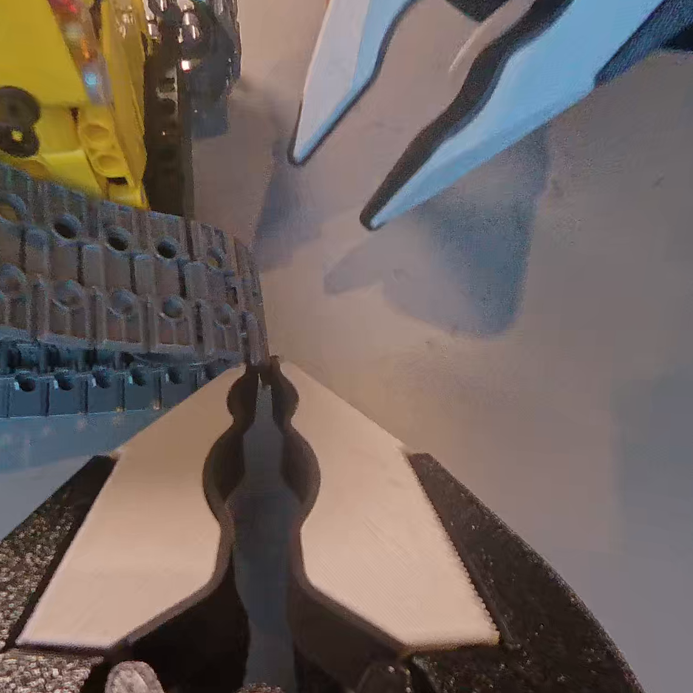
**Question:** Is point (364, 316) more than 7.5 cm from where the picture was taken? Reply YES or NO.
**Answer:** YES

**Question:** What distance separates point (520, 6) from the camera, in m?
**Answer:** Point (520, 6) sits about 0.171 m away.

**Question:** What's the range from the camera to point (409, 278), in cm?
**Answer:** Looks like 19.3 cm.

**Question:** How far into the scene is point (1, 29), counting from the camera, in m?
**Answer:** 0.074 m from the camera.

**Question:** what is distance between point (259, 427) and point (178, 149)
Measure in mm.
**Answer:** ~92 mm

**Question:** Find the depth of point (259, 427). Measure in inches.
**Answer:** Point (259, 427) sits about 6.3 in away.

